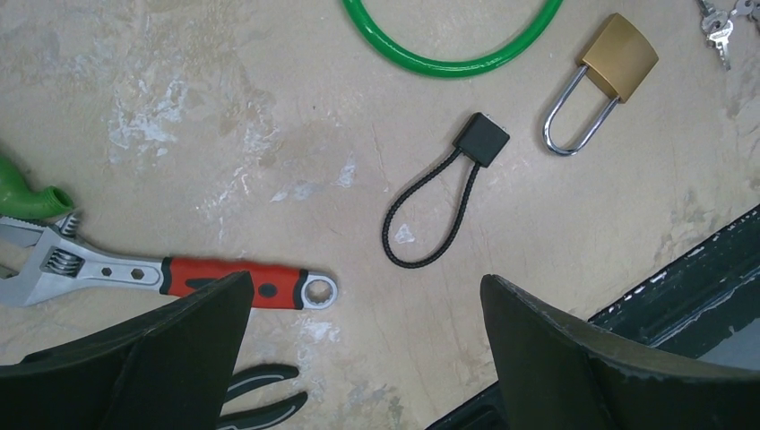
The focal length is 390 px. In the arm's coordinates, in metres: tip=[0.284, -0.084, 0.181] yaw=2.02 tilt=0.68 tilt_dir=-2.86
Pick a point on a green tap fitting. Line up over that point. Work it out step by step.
Green tap fitting: at (24, 205)
Spot straight below the gripper: (345, 211)
Error right in the image ≈ -0.217 m
Error up in the image ≈ 0.011 m
Image right, in the arm's axes = (cos(yaw), sin(yaw)) = (cos(2.02), sin(2.02)) = (-0.434, 0.901)
Image up, in the arm's axes = (-sin(yaw), cos(yaw)) = (-0.901, -0.434)
Move = error right × image right + error up × image up = -0.217 × (-0.434, 0.901) + 0.011 × (-0.901, -0.434) = (0.084, -0.200) m
New position = tip + move = (0.284, -0.084) + (0.084, -0.200) = (0.368, -0.284) m
Distance to move = √(0.084² + (-0.200)²) = 0.217 m
Lined up before the move (within 0.02 m)? 0.217 ≥ 0.02, so no
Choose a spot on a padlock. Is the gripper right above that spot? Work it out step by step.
Padlock: at (618, 58)
Spot straight below the gripper: (345, 211)
Error right in the image ≈ 0.218 m
Error up in the image ≈ 0.126 m
Image right, in the arm's axes = (cos(yaw), sin(yaw)) = (cos(2.02), sin(2.02)) = (-0.434, 0.901)
Image up, in the arm's axes = (-sin(yaw), cos(yaw)) = (-0.901, -0.434)
Move = error right × image right + error up × image up = 0.218 × (-0.434, 0.901) + 0.126 × (-0.901, -0.434) = (-0.208, 0.142) m
New position = tip + move = (0.284, -0.084) + (-0.208, 0.142) = (0.076, 0.058) m
Distance to move = √((-0.208)² + 0.142²) = 0.252 m
Lined up (within 0.02 m)? 0.252 ≥ 0.02, so no
